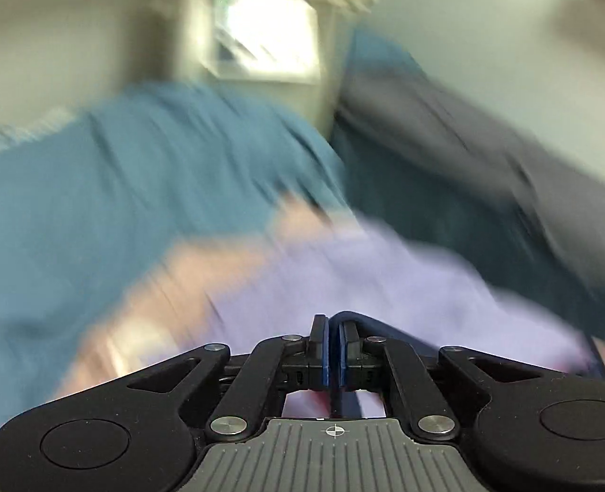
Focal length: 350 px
What is the depth value of the spot at (77, 303)?
=> 30 cm
What's the camera depth reading for the spot at (470, 281)?
=> 48 cm
What's the range from the camera to the spot at (575, 118)?
=> 97 cm
